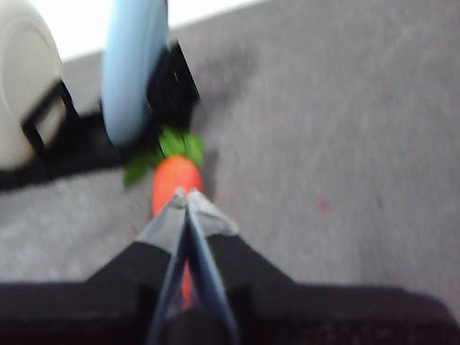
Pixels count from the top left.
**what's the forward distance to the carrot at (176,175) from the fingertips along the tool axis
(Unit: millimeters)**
180 millimeters

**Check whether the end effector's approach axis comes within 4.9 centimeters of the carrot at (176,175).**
nope

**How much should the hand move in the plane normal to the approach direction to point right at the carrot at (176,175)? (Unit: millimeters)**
left: 9 millimeters, then down: 88 millimeters

